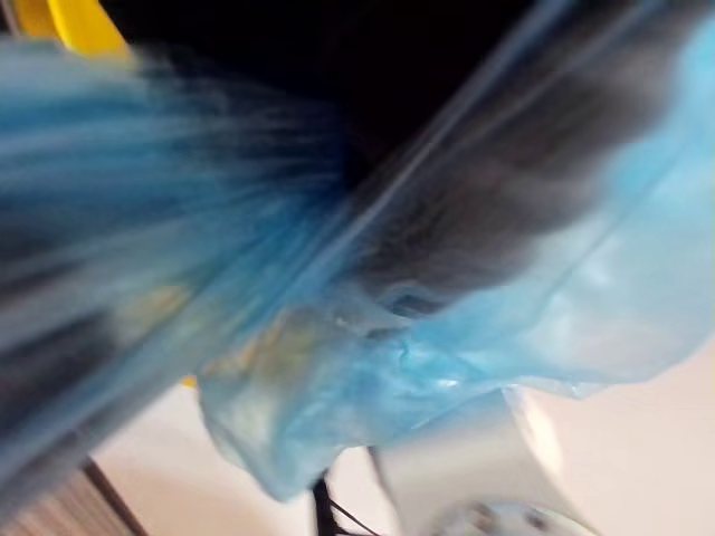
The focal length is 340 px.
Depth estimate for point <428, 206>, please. 0.100 meters
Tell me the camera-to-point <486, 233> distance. 0.106 meters
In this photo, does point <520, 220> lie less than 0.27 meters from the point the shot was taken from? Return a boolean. True
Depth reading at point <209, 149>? 0.102 meters
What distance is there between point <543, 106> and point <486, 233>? 0.037 meters
